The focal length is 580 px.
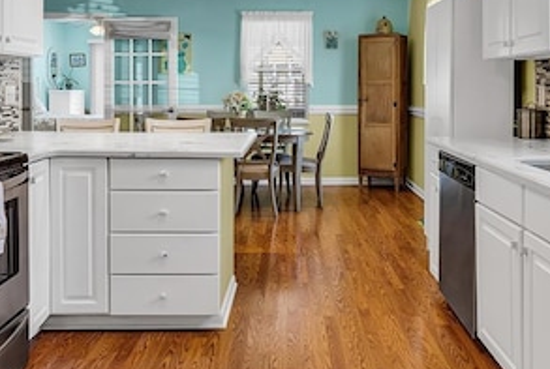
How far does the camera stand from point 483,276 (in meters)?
2.51

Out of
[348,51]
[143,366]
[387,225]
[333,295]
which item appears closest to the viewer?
[143,366]

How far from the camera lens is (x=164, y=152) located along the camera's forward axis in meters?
2.62

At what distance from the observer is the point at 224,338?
9.18 feet

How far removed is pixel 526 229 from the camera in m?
2.06

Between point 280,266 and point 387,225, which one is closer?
point 280,266

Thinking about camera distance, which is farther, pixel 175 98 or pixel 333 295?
pixel 175 98

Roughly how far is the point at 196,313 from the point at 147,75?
15.1ft

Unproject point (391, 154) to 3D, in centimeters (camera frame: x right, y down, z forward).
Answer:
(130, -35, 643)

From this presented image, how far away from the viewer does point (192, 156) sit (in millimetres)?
2648

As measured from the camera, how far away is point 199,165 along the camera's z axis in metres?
2.69

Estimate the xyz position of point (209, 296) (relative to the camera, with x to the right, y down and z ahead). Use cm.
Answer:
(-31, 51, 279)

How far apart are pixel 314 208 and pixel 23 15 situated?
3255mm

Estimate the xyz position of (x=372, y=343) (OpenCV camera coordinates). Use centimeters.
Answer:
(44, 71, 274)

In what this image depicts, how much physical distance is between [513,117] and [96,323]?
269cm

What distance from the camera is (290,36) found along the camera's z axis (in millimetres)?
6723

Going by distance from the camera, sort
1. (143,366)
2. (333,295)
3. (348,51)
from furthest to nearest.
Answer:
(348,51) > (333,295) > (143,366)

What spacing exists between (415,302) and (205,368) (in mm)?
1262

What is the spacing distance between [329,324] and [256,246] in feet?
4.64

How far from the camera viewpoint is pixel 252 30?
672cm

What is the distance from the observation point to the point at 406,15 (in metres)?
6.67

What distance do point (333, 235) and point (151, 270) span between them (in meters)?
2.11
